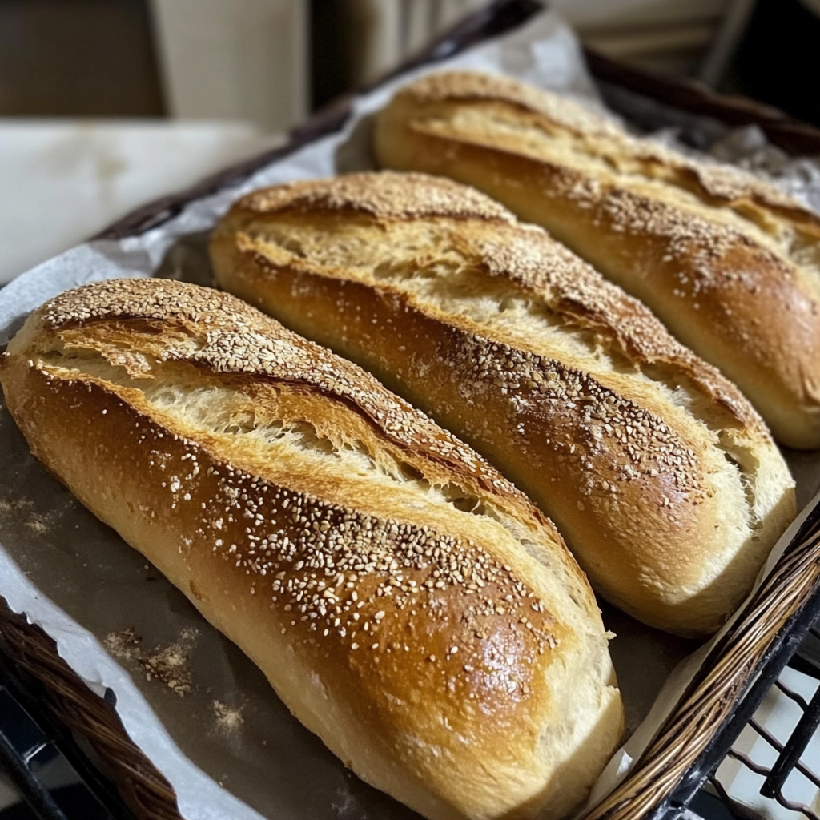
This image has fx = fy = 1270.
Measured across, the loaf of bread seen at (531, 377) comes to 0.085 m.
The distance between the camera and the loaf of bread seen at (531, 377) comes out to 0.503 m.
